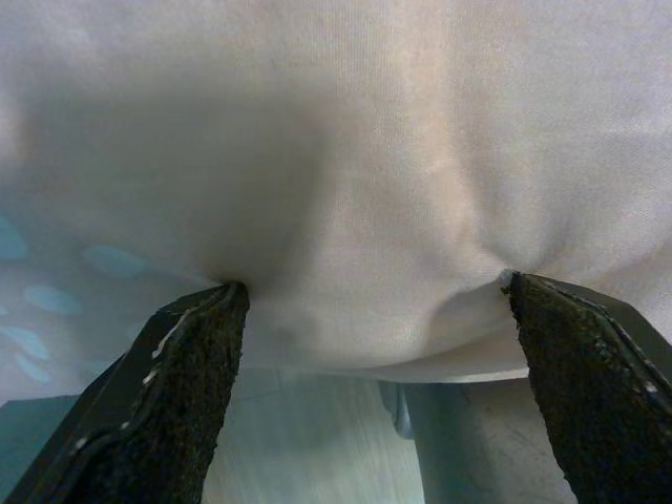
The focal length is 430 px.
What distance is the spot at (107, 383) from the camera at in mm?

64

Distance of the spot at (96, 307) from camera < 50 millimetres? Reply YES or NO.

NO

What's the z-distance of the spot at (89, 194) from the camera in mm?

83

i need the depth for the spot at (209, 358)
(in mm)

81

